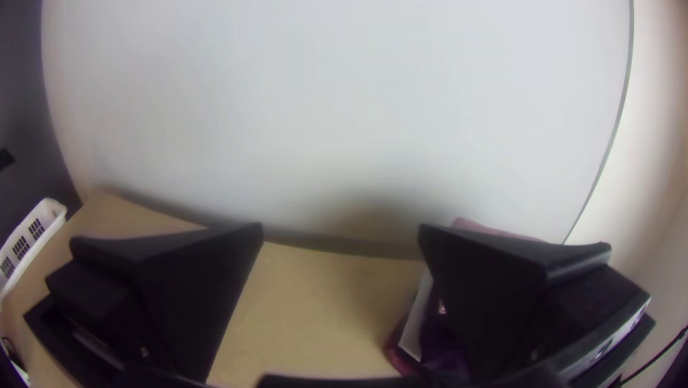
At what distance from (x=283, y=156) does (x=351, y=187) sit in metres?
0.162

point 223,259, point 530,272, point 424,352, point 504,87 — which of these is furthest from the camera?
point 504,87

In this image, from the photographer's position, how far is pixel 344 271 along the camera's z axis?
47.2 centimetres

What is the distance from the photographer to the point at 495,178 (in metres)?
0.497

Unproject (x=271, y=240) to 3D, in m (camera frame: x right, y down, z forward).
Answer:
(-0.203, 0.134, 0.703)

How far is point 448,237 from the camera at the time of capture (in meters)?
0.085

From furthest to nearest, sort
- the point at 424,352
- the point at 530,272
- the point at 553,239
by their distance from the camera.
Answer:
the point at 553,239 → the point at 424,352 → the point at 530,272

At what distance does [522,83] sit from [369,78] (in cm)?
30.0

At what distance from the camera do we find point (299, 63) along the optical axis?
41.6 cm

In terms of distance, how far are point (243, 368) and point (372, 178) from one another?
435 millimetres

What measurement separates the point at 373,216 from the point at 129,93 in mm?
750

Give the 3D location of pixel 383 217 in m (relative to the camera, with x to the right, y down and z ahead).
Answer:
(0.092, 0.055, 0.598)

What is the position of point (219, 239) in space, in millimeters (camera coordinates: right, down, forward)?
(-39, 15, 74)

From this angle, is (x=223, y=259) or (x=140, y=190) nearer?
(x=223, y=259)

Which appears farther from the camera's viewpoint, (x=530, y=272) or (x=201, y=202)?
(x=201, y=202)

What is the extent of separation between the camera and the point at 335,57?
0.403 meters

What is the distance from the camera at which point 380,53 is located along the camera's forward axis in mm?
389

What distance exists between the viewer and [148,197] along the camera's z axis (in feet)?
2.342

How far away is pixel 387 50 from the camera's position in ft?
1.259

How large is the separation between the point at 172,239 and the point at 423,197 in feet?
1.766

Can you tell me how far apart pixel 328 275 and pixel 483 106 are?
427 millimetres

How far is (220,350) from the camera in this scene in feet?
1.038

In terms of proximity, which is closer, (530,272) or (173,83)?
(530,272)
